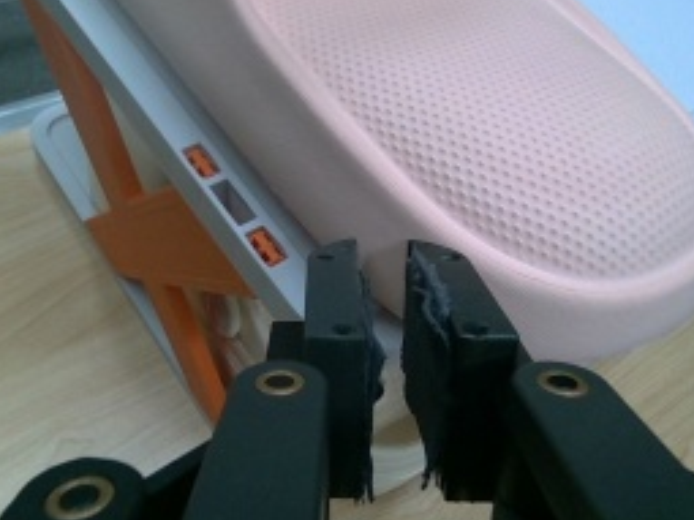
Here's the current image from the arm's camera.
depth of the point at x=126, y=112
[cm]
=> About 14.8 centimeters from the camera.
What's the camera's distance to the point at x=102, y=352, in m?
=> It's roughly 0.278 meters from the lens.
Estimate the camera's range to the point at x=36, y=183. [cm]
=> The depth is 32.2 centimeters.
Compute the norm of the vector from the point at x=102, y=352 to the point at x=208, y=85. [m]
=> My estimate is 0.186 meters.
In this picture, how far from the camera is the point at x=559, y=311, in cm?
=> I'd say 10.8 centimeters.
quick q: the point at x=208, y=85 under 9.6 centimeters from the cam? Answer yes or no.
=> No.
